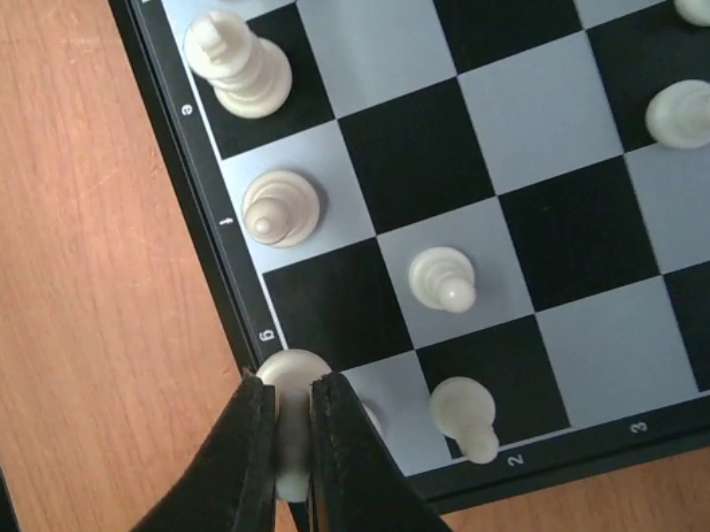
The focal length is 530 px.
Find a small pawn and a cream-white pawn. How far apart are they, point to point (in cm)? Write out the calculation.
Small pawn: at (679, 116), depth ≈ 12.2 cm
Cream-white pawn: at (462, 403), depth ≈ 13.0 cm
Difference across the image ≈ 8.5 cm
Depth difference = 13.0 − 12.2 = 0.8 cm
Distance = √(difference across the image² + depth difference²) = √(8.5² + 0.8²) = 8.5 cm
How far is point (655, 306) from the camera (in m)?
0.130
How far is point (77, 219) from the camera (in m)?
0.162
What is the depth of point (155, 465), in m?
0.166
